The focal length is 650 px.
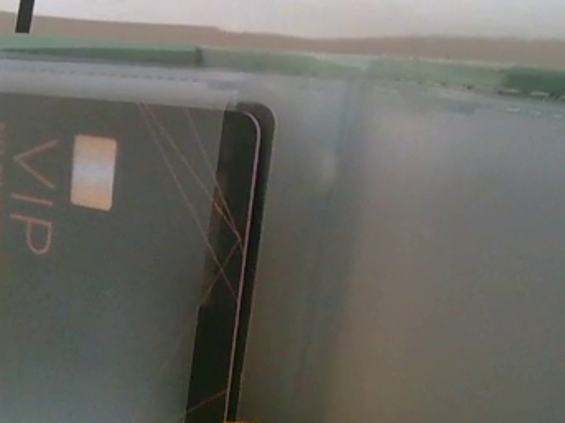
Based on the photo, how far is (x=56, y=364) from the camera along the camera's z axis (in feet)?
0.35

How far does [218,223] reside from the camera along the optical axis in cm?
9.3

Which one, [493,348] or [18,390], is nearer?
[493,348]

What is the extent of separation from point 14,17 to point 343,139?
2.87 inches

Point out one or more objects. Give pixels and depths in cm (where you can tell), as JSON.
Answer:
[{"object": "clear sleeve", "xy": [483, 311]}, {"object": "card", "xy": [102, 297], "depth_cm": 10.2}]

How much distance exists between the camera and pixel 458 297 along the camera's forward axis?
8.7cm

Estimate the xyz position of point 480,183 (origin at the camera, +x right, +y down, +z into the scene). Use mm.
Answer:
(24, -3, 85)

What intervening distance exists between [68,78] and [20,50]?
17mm

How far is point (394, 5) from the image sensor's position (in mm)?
92

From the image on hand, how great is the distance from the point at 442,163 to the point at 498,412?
3.2 centimetres

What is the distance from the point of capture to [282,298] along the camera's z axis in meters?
0.10

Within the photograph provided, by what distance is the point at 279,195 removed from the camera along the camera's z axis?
0.09m

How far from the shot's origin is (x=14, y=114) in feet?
0.36

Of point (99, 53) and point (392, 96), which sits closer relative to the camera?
point (392, 96)

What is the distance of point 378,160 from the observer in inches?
3.52

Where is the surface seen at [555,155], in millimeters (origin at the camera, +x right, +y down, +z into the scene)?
(32, -7, 82)
